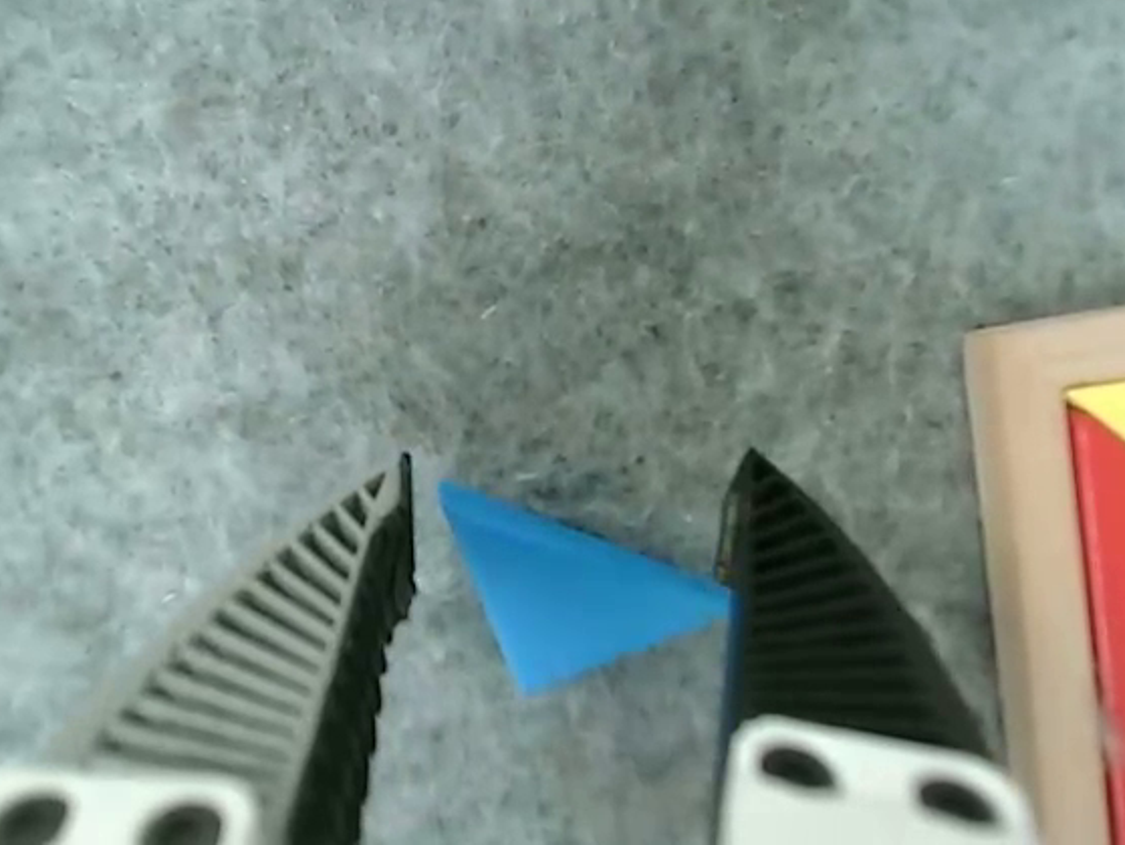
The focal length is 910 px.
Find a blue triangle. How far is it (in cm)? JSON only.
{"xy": [573, 601], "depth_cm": 13.1}
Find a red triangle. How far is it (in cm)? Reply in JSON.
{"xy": [1119, 483], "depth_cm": 13.2}
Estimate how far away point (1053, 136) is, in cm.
13.9
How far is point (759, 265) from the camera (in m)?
0.138
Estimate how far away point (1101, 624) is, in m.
0.133
